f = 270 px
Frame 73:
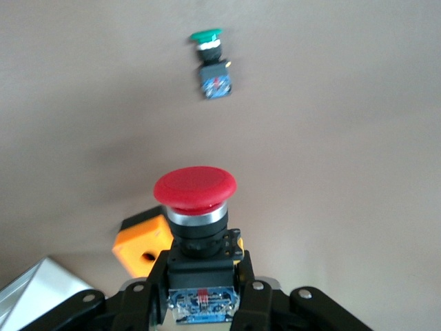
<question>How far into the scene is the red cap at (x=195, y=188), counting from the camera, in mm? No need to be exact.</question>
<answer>Around 124 mm</answer>
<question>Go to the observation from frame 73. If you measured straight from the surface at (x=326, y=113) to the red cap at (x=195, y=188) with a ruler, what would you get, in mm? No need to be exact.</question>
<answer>Around 330 mm</answer>
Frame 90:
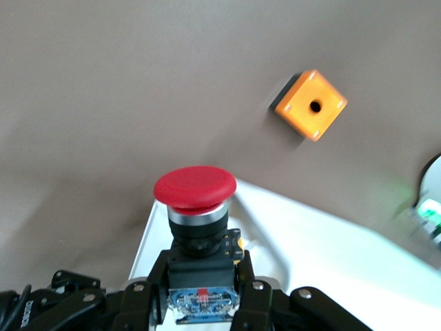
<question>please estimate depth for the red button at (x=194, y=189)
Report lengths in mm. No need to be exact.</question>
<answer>Around 121 mm</answer>
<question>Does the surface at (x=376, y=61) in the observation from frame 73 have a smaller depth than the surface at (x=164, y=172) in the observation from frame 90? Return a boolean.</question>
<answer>True</answer>
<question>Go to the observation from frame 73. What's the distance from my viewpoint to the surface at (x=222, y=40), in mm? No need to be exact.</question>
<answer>Around 334 mm</answer>
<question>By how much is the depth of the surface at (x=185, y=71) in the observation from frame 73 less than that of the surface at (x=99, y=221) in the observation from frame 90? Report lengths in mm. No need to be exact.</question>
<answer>110 mm</answer>
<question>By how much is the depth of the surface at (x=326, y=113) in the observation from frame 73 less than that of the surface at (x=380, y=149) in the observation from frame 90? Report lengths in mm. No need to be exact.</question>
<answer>121 mm</answer>
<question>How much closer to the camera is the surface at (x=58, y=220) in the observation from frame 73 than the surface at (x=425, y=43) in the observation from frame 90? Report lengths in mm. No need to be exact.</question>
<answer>62 mm</answer>
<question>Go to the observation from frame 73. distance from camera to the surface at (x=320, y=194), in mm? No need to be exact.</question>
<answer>Around 454 mm</answer>
